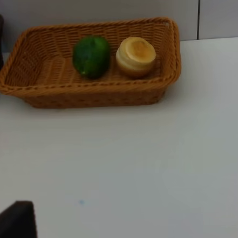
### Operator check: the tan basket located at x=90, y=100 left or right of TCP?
Left

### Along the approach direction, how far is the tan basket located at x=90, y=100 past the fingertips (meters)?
0.415 metres

